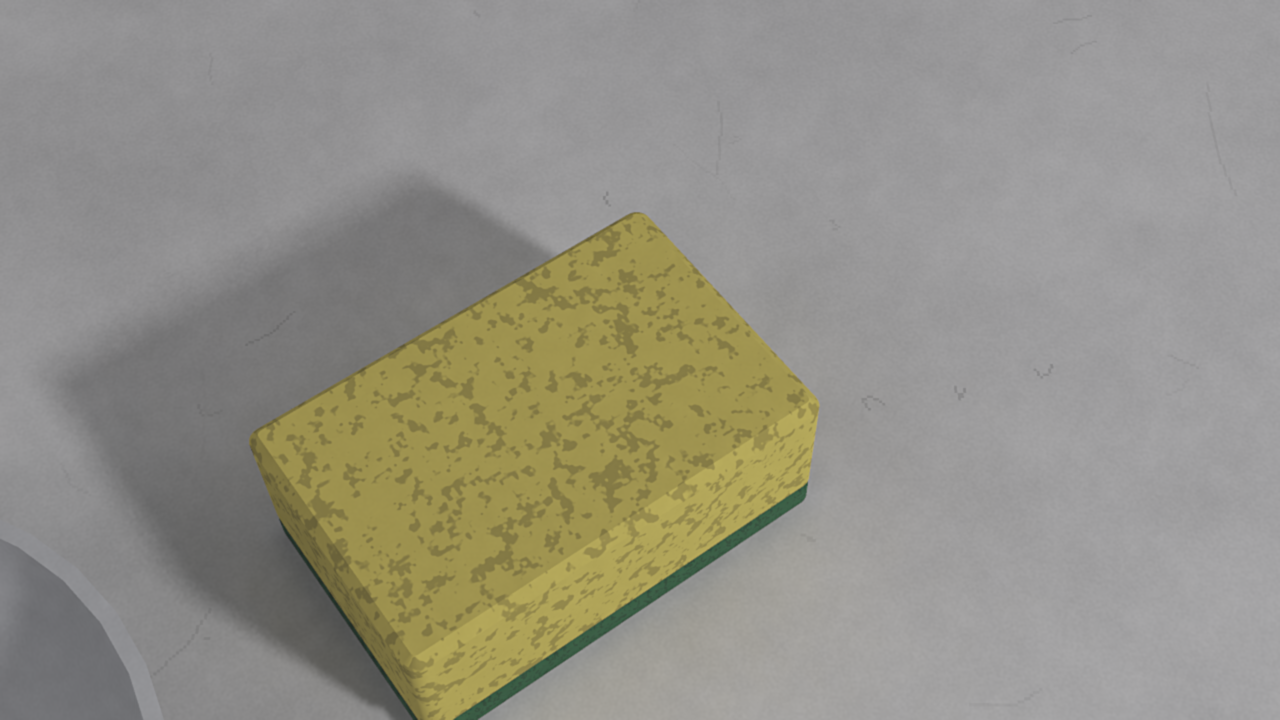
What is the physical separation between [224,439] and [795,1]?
6.73 inches

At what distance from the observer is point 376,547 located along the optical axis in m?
0.290

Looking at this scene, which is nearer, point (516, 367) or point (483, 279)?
point (516, 367)

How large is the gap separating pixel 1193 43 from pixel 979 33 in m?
0.050

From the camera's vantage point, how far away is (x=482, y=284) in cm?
36.3

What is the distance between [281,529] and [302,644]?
0.025 m

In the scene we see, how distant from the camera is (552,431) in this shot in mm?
302

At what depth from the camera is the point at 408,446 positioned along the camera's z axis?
0.300 m

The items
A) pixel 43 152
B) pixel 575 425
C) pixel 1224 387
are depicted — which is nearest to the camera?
pixel 575 425

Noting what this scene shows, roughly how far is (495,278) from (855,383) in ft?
0.261

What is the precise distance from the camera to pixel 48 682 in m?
0.300

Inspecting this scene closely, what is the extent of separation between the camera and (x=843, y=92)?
1.287ft

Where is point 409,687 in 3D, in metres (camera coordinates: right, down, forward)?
(-0.039, 0.055, 0.288)

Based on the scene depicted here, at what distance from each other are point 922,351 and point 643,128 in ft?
0.276

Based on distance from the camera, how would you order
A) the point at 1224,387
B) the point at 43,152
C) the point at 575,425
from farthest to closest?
the point at 43,152 → the point at 1224,387 → the point at 575,425

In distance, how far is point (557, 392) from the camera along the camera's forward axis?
30.6 centimetres

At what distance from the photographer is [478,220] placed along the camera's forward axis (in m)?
0.373

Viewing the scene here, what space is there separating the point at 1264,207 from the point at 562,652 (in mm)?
184

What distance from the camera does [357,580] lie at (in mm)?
286

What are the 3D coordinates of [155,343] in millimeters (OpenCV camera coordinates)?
(-101, -3, 356)

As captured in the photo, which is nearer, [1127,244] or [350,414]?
[350,414]

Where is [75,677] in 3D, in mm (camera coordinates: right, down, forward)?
(-98, 55, 296)

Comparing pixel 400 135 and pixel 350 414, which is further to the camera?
pixel 400 135
